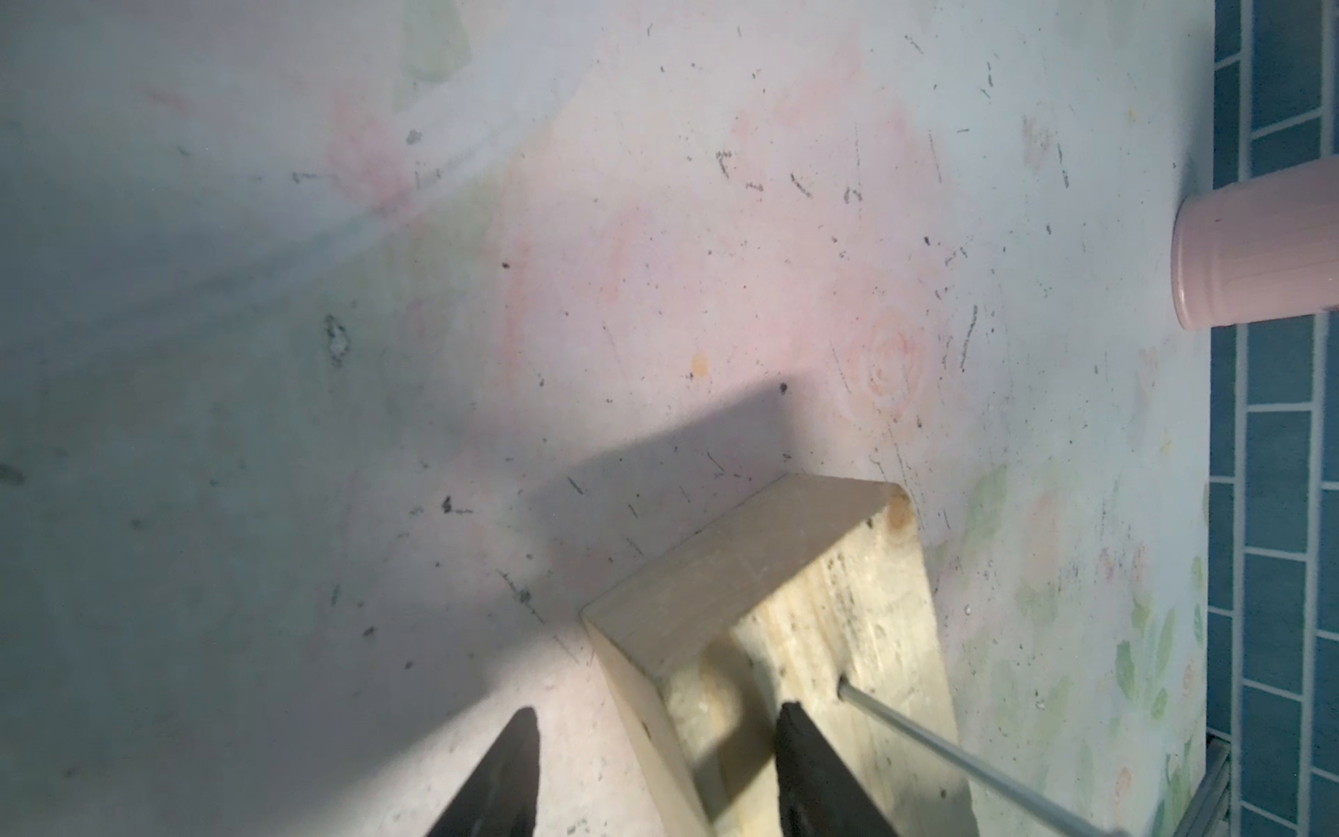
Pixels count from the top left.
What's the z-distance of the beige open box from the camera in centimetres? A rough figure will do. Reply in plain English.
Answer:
Its depth is about 9 cm.
